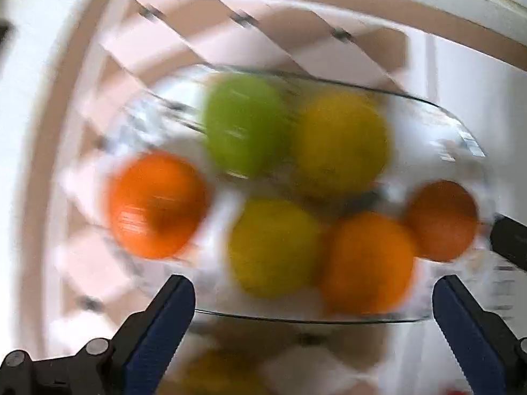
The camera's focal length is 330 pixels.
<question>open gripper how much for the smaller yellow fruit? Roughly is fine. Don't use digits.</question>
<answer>Five centimetres.</answer>
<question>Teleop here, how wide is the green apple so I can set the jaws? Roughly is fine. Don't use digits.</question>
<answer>Five centimetres.</answer>
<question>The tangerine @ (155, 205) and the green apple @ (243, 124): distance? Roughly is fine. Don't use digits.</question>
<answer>Six centimetres.</answer>
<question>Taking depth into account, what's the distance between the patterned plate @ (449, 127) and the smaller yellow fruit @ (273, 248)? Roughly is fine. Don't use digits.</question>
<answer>Sixteen centimetres.</answer>
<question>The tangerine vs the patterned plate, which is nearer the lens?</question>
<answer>The tangerine.</answer>
